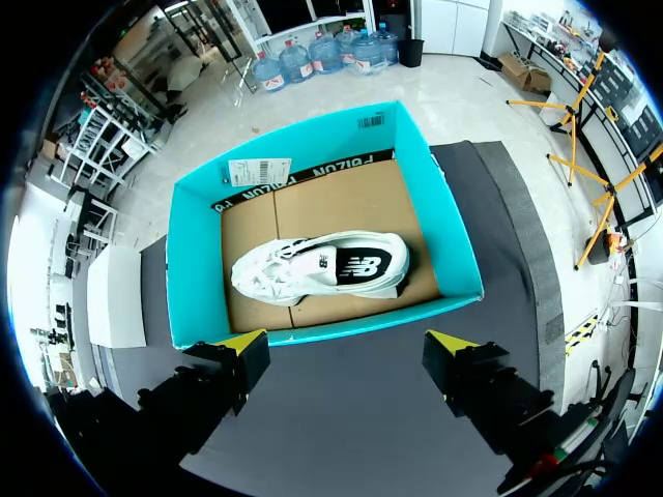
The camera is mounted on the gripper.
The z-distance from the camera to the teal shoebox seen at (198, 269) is 32.3 centimeters.
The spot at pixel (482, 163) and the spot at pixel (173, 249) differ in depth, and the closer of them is the spot at pixel (173, 249).
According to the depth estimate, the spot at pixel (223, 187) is 35.3 centimeters from the camera.
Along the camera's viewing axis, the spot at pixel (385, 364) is 32.2 centimeters out.
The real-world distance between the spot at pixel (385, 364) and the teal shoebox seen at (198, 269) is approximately 36.3 centimeters.
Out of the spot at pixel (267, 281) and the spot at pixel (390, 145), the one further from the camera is the spot at pixel (390, 145).
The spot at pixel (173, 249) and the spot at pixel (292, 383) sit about 31.0 centimeters from each other.
